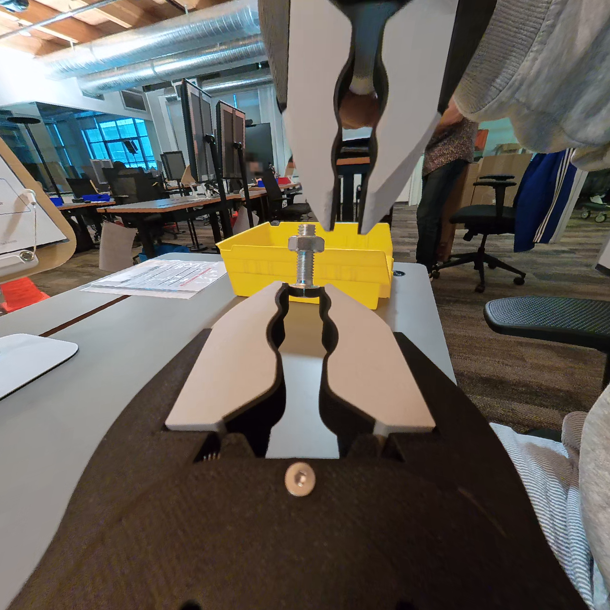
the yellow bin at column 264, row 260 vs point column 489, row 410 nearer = yellow bin at column 264, row 260
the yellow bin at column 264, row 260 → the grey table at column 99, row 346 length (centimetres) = 27
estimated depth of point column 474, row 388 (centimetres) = 120
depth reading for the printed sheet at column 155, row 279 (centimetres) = 60
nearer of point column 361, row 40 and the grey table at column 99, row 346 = point column 361, row 40
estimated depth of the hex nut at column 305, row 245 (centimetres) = 13
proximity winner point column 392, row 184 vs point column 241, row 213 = point column 392, row 184
